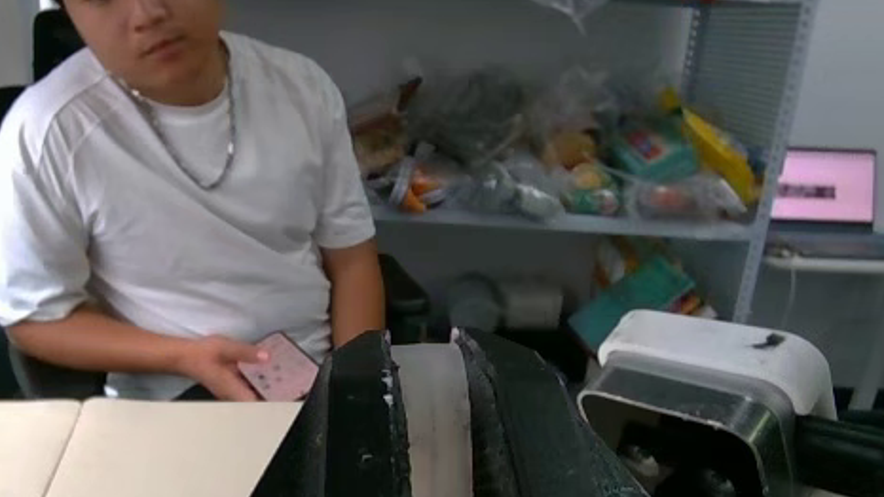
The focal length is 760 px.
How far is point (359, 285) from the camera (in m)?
1.07
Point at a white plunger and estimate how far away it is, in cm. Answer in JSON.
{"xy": [433, 467], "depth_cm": 8.6}
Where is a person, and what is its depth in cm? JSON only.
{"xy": [186, 203], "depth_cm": 88.6}
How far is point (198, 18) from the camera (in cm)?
78.7
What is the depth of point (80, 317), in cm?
90.5
